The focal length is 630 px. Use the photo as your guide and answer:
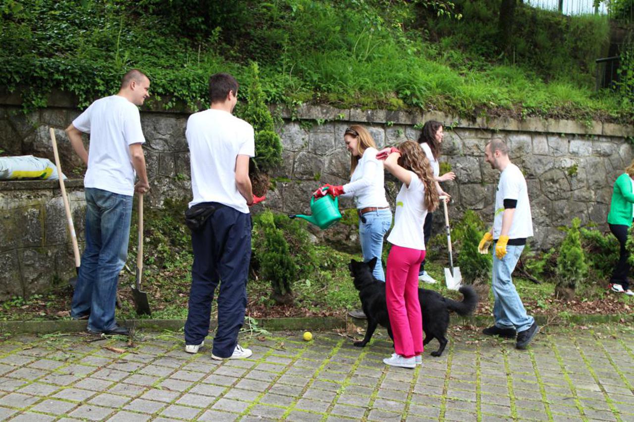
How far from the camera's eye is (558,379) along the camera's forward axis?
4.85m

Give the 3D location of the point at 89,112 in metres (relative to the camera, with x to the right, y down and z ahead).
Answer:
(-1.87, -0.82, 5.18)

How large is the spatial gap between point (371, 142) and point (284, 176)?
101 inches

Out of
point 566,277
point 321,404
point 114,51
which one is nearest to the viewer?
point 321,404

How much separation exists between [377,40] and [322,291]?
520 cm

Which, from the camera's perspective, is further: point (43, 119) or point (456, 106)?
point (456, 106)

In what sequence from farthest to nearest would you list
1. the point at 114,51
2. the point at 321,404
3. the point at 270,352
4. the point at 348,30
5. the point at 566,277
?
the point at 348,30 → the point at 114,51 → the point at 566,277 → the point at 270,352 → the point at 321,404

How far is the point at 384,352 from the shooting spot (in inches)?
208

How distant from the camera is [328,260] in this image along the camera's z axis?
26.3ft

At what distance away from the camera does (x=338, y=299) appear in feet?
21.7

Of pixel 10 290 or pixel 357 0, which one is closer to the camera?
pixel 10 290

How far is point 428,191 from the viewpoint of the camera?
4.83 metres

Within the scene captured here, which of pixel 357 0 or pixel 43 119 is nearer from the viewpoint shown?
pixel 43 119

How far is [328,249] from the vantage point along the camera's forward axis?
8422 millimetres

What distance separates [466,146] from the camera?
371 inches

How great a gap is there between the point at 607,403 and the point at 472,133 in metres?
5.66

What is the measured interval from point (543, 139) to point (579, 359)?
17.4 feet

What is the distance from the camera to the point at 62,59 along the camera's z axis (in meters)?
7.67

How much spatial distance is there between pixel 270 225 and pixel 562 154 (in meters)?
6.04

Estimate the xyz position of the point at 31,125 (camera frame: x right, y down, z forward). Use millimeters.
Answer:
(-3356, -1012, 7391)

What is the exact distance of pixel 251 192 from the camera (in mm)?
4746

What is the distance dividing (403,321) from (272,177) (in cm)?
401

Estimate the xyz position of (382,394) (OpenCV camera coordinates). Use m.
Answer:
(0.45, 1.26, 4.31)
